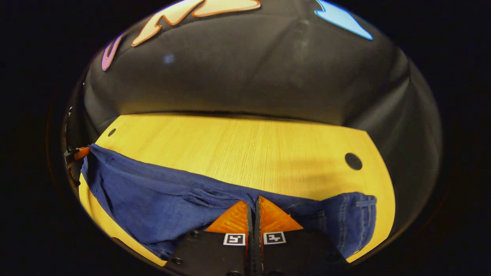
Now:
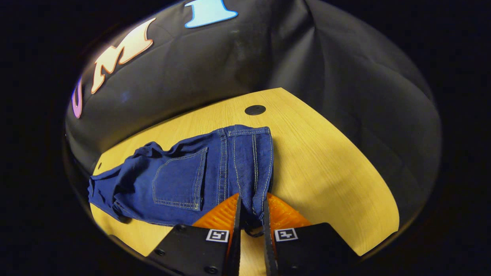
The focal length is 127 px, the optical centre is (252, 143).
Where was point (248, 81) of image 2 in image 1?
[347, 113]
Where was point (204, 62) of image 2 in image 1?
[326, 71]
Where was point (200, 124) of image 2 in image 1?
[300, 152]
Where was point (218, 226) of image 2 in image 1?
on the gripper
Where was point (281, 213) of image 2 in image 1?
on the gripper
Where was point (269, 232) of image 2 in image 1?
on the gripper
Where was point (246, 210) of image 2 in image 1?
on the gripper
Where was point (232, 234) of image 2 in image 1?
on the gripper
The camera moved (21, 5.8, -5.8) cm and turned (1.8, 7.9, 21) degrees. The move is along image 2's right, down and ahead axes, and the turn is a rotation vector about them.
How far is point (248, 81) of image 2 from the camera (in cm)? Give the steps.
In image 1: (347, 113)
Lens distortion: too large to triangulate
Estimated depth ~ 39.7 cm
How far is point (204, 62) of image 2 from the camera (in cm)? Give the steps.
In image 1: (326, 71)
Lens distortion: too large to triangulate
Estimated depth ~ 29.4 cm
